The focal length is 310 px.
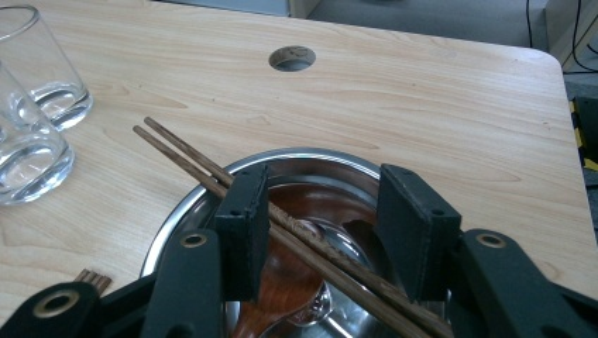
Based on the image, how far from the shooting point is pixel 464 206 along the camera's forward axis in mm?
200

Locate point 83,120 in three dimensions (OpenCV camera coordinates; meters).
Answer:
(-0.199, -0.045, 0.282)

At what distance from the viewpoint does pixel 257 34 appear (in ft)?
1.180

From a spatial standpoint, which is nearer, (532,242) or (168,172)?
(532,242)

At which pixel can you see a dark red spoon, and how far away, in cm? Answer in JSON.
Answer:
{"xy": [282, 280], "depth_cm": 15.4}

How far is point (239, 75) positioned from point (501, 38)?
1.503 metres

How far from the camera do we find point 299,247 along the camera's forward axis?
11.1 centimetres

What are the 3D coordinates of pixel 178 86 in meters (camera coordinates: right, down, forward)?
(-0.120, -0.083, 0.306)

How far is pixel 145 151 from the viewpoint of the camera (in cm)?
25.1

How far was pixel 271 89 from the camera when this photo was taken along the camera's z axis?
0.959 feet

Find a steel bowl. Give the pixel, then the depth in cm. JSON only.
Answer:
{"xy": [185, 213], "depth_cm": 15.3}

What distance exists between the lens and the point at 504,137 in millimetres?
235

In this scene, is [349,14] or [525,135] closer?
[525,135]

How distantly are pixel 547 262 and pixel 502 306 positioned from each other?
0.168 meters

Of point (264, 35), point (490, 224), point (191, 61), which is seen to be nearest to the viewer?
point (490, 224)

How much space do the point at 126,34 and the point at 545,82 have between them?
0.461 meters

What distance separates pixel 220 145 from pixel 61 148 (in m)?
0.121

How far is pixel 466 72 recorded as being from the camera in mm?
288

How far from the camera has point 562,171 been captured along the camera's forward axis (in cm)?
21.2
